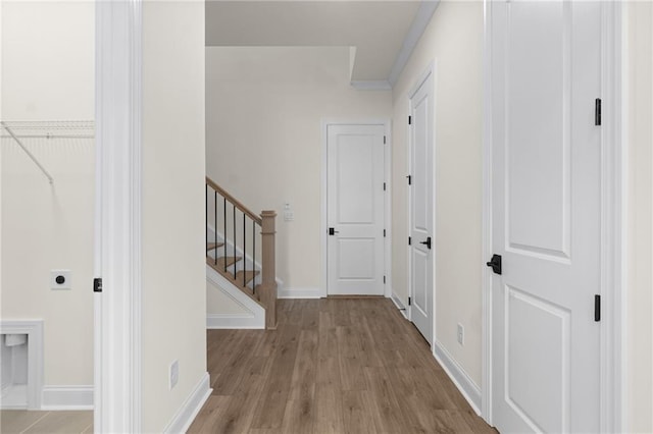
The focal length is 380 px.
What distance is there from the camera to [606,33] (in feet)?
3.95

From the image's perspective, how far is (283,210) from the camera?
524cm

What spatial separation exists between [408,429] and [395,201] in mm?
3290

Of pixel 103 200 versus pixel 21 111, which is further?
pixel 21 111

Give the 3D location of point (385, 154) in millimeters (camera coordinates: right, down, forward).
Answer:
(811, -867, 5262)

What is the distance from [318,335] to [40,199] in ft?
8.02

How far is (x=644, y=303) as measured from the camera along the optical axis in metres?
1.10

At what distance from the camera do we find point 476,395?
2.20 m

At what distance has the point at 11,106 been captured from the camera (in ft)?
7.59

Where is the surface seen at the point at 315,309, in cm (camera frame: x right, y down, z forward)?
(-13, 112, 463)

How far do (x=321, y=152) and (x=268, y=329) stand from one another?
8.30 feet

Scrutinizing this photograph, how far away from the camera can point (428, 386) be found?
2506 millimetres

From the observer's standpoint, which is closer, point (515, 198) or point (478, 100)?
point (515, 198)

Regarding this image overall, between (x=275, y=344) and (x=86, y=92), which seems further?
(x=275, y=344)

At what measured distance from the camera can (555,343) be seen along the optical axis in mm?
1492

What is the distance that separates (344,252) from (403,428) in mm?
3334

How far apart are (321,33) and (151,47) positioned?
248 centimetres

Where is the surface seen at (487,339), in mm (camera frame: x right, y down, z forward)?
(866, 663, 2053)

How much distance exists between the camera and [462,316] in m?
2.48

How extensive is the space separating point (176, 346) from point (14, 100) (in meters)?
1.81

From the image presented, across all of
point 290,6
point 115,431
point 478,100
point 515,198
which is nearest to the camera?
point 115,431

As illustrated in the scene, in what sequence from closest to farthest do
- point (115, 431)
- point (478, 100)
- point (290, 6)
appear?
point (115, 431), point (478, 100), point (290, 6)

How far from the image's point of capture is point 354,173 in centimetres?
528
